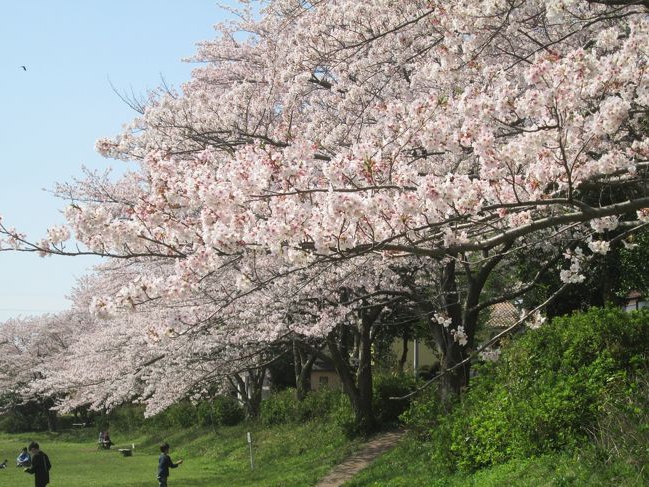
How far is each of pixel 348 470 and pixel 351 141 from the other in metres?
7.86

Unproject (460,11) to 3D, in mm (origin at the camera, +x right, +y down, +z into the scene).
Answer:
(1441, -2458, 8368)

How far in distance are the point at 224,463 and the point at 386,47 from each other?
49.3ft

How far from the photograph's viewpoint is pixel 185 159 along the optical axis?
43.6 feet

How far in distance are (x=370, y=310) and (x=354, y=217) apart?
14.3 meters

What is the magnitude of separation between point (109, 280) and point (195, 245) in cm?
1667

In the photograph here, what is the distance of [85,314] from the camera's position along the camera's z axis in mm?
45835

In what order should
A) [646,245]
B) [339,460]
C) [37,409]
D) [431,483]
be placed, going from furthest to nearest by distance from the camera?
[37,409], [339,460], [646,245], [431,483]

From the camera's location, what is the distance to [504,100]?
6876mm

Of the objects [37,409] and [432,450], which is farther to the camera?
[37,409]

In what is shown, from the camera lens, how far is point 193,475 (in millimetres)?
21123

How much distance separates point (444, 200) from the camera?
6.20 m

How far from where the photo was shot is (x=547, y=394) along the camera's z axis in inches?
408

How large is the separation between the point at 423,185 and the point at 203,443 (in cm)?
2458

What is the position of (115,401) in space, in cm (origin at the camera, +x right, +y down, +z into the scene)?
(-669, 506, 2528)

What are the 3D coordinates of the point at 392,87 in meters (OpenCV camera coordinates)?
(1.19, -2.73, 13.84)

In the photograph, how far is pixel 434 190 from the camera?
20.1ft

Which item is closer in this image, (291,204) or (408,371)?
(291,204)

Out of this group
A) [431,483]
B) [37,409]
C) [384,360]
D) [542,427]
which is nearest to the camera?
[542,427]

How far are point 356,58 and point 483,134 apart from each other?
6.45m

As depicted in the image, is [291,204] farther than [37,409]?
No

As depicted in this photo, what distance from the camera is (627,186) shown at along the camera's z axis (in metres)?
11.1

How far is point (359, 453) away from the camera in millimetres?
18438
